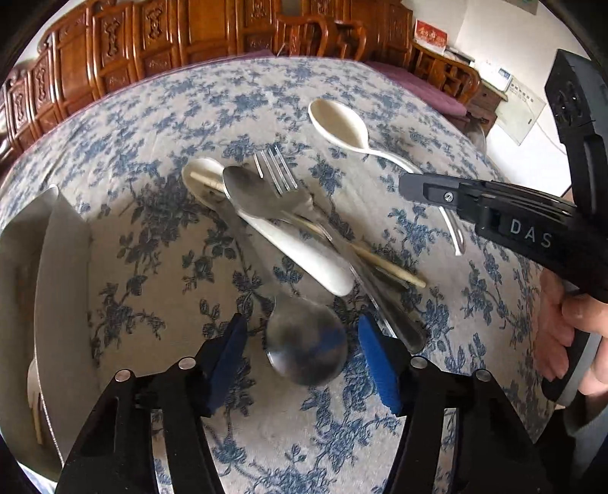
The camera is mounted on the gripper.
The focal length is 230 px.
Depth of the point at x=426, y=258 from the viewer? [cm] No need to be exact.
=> It's roughly 16 centimeters from the lens.
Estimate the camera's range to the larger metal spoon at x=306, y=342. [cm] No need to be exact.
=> About 11 centimeters.
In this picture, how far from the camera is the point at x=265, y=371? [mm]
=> The camera is 113 millimeters from the point at x=265, y=371.
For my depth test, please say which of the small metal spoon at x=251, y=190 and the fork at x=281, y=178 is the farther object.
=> The fork sits farther back.
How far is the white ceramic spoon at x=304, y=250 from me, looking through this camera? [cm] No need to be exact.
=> 13 centimeters, roughly.
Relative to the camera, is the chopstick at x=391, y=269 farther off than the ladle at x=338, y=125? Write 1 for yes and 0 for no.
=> 0
